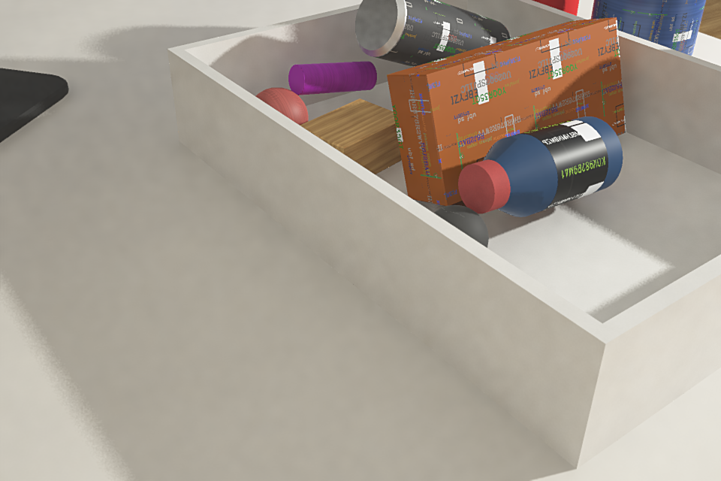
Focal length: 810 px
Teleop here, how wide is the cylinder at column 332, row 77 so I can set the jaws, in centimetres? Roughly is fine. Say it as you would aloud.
Two centimetres.
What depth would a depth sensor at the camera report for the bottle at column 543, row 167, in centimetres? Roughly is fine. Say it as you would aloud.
Forty-eight centimetres.
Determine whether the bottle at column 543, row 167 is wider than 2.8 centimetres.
Yes.
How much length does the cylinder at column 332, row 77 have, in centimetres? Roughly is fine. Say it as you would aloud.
Seven centimetres.
